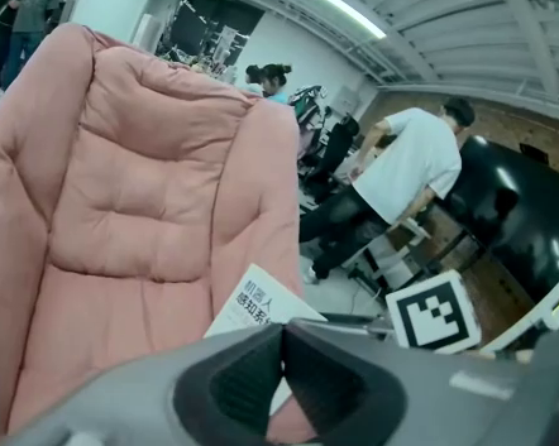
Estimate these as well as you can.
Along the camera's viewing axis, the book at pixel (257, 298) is 30.2 centimetres out.
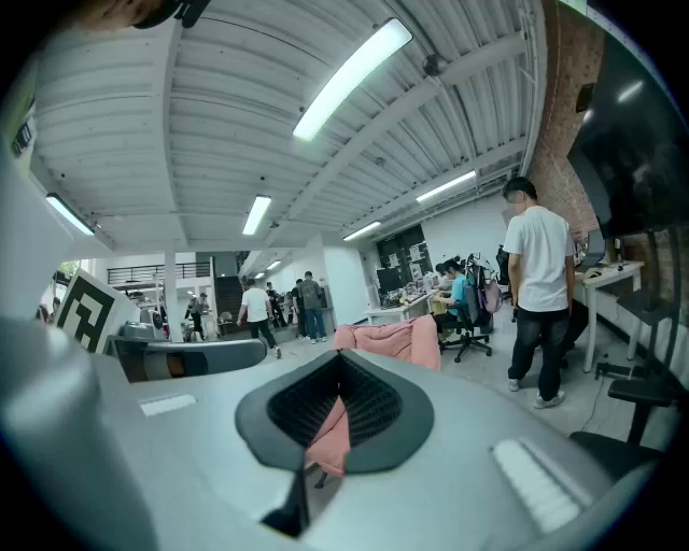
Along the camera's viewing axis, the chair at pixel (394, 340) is 89.7 centimetres out.
